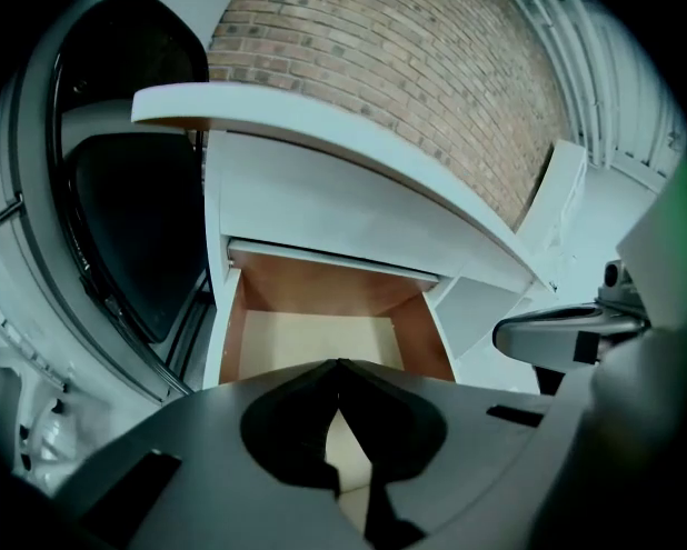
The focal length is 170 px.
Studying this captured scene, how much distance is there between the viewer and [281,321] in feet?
0.826

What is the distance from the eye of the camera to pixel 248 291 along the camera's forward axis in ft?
0.668

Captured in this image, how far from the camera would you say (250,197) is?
110 mm

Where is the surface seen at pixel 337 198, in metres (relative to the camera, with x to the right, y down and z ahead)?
(-0.005, -0.061, 0.126)

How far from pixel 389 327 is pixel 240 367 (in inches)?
10.52

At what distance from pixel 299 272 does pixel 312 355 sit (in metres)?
0.134

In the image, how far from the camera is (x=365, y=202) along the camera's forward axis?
0.133 metres

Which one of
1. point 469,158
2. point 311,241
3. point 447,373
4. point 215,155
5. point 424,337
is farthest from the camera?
point 469,158

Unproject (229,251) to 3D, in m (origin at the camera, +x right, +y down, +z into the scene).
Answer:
(-0.113, -0.023, 0.148)

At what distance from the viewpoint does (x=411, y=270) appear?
0.240m

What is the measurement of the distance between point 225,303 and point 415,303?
28.0 centimetres

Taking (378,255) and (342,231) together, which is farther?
(378,255)

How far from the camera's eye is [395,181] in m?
0.124

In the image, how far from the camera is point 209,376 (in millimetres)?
101

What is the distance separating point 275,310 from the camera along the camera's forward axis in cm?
25.2

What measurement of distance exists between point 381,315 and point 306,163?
0.937 feet

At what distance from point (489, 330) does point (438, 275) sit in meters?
0.550

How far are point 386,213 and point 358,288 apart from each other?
0.116 meters

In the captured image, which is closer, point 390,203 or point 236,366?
point 390,203

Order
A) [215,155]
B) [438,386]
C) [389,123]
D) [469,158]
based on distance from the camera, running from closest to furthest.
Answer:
[438,386]
[215,155]
[389,123]
[469,158]

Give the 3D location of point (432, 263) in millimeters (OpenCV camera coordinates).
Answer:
(116, -14, 204)

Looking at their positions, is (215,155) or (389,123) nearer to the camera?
(215,155)

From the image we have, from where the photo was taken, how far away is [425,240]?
0.573ft
